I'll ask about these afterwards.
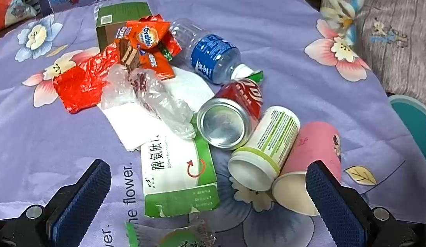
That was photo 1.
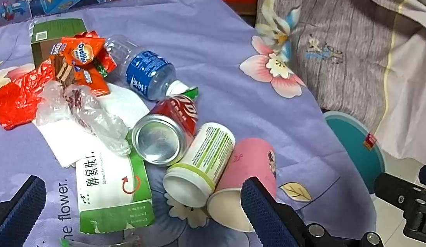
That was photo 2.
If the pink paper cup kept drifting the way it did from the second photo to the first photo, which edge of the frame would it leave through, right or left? right
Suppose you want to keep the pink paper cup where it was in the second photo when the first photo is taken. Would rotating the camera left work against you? yes
